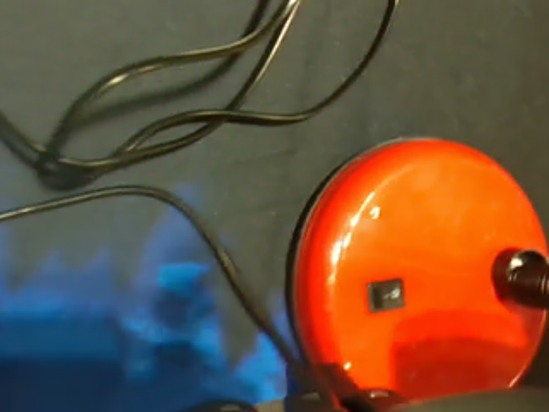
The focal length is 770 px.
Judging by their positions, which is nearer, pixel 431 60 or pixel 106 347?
pixel 106 347

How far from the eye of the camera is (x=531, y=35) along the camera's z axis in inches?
17.40

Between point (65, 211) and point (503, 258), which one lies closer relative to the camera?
point (65, 211)

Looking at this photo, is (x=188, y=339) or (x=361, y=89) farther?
(x=361, y=89)

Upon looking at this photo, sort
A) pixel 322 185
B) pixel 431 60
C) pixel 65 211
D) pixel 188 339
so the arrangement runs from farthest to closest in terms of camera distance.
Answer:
pixel 431 60, pixel 322 185, pixel 188 339, pixel 65 211

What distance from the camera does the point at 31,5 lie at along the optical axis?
31.8 cm

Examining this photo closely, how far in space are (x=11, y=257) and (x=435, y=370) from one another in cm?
20.3

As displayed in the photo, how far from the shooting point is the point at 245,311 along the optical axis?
0.36 metres

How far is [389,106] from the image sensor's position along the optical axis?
400mm

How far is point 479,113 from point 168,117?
17.7cm

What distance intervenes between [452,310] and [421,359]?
0.03m

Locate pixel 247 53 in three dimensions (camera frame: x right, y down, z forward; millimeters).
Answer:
(-13, -72, 364)

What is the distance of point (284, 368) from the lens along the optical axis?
0.37 metres

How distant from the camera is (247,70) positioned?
0.36 metres

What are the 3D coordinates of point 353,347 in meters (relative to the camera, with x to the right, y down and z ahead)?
(0.035, 0.064, 0.357)

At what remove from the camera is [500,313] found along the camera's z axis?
39.4 cm

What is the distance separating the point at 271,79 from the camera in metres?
0.37

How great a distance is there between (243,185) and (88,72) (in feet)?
0.29

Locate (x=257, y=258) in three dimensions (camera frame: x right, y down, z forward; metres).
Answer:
(-0.008, 0.025, 0.366)

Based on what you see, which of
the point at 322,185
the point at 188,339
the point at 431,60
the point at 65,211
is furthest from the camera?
the point at 431,60

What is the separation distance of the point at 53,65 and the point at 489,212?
22.0 cm

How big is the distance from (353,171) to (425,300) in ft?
0.23

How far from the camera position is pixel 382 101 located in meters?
0.40
